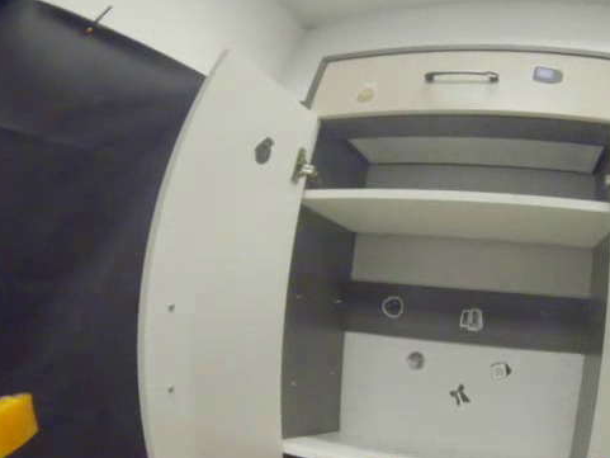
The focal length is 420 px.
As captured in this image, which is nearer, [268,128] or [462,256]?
[268,128]

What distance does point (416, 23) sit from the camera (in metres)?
1.682

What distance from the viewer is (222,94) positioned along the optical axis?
1.582ft

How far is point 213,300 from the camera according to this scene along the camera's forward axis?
48.0 cm

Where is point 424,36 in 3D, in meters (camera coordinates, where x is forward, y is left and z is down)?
(1.616, -0.411, -1.009)

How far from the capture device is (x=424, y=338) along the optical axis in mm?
736

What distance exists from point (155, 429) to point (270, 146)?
422 millimetres

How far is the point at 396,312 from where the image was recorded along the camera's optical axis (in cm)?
77.9

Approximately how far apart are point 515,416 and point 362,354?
341 millimetres

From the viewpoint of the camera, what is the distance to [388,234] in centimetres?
83.0

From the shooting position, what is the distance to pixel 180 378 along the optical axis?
1.368 feet

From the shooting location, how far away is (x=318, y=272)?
0.726m

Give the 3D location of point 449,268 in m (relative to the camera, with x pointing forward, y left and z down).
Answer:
(0.752, -0.281, 0.086)

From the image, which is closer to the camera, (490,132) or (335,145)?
(490,132)

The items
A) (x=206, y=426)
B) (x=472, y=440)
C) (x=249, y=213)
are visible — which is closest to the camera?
(x=206, y=426)

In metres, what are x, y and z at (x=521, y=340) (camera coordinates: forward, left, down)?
(0.640, -0.393, 0.231)

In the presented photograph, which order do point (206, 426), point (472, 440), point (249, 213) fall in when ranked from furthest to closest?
point (472, 440) > point (249, 213) > point (206, 426)

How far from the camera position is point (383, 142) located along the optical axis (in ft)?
2.521

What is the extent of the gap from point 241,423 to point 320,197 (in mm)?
387

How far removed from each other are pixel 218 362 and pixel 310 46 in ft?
6.215

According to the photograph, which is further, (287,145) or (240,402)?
(287,145)

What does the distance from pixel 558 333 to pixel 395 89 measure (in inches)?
22.85

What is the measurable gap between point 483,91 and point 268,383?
1.941ft
